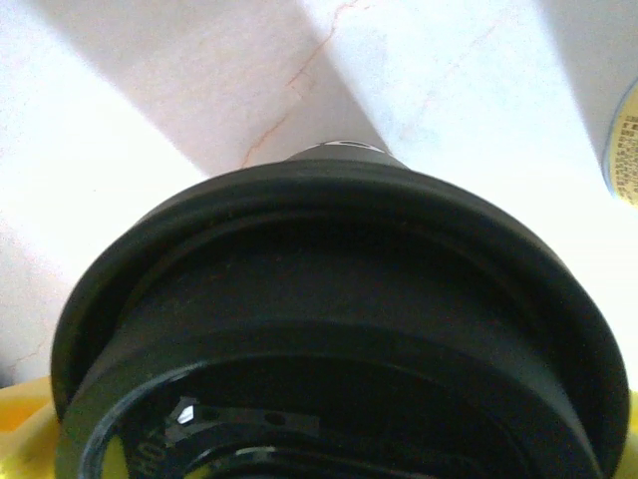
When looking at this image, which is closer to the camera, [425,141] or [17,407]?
[17,407]

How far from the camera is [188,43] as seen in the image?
139 millimetres

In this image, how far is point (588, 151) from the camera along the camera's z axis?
146 millimetres

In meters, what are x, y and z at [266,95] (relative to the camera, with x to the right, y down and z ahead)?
(-0.019, -0.053, 0.145)

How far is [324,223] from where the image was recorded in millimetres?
55

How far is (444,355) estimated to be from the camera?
4.3cm

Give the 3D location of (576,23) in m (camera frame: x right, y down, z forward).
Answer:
(0.087, -0.072, 0.129)

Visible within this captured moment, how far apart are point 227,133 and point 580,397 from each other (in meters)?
0.135

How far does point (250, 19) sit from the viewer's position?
0.443 feet

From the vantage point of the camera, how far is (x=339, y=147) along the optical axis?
141mm

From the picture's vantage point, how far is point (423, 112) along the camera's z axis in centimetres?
14.4

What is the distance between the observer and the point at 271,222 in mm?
56

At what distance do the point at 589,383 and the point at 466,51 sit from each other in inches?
4.53

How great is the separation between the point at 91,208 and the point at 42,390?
0.111 m

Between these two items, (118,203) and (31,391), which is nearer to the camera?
(31,391)

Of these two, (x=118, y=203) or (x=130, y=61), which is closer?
(x=130, y=61)

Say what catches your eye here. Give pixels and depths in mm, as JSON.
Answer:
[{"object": "black lid", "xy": [329, 329], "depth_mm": 43}]

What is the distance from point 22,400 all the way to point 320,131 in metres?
0.119
